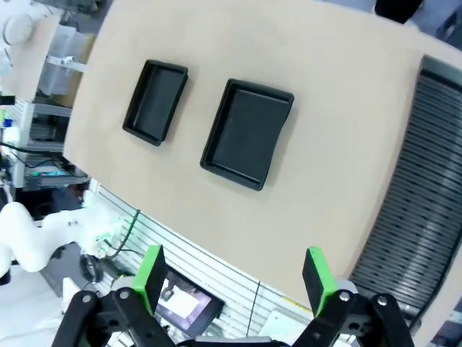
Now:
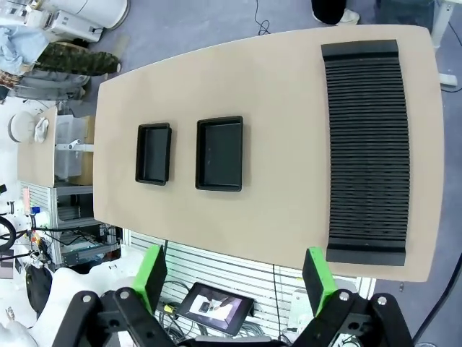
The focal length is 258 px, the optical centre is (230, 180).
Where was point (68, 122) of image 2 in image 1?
[68, 35]
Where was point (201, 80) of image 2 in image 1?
[249, 29]
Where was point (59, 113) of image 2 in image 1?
[62, 24]
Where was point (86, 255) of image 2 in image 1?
[49, 183]
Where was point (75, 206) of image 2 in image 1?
[51, 126]
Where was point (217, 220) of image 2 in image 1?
[215, 212]
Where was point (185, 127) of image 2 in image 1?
[208, 81]
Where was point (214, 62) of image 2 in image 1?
[274, 13]
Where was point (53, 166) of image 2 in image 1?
[38, 79]
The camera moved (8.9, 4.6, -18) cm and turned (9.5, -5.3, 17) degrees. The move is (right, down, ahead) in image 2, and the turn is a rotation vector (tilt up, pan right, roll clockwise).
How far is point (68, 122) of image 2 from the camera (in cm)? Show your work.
In image 1: (68, 35)
Lens distortion: too large to triangulate
Depth: about 184.2 cm
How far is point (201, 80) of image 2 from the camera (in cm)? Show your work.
In image 1: (249, 29)
Lens distortion: too large to triangulate
Depth: about 72.1 cm
